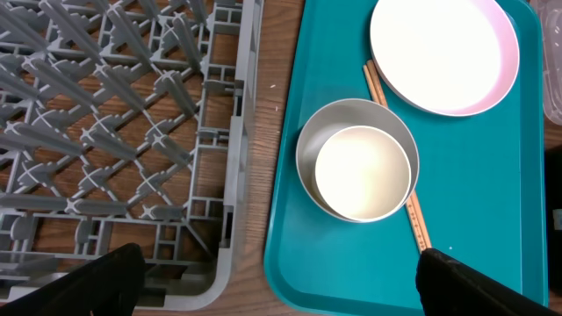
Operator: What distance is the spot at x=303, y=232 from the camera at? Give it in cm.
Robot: About 29.9 centimeters from the camera.
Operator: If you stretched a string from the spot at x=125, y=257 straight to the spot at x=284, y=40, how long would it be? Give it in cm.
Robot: 31.1 centimeters
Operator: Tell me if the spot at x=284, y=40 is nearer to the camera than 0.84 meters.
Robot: yes
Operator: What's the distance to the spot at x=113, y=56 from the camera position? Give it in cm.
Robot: Around 29.4 centimeters.
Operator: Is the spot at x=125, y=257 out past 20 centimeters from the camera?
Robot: no
